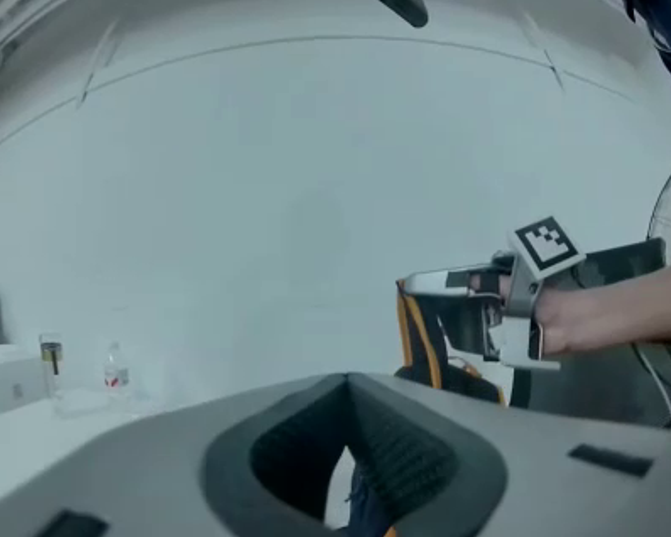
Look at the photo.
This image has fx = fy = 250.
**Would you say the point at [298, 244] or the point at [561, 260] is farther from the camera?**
point at [298, 244]

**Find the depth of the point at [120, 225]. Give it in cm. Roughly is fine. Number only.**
78

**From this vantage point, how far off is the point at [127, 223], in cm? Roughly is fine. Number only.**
78

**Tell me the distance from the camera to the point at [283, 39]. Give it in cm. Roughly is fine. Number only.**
84

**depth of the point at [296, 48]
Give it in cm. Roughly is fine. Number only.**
83

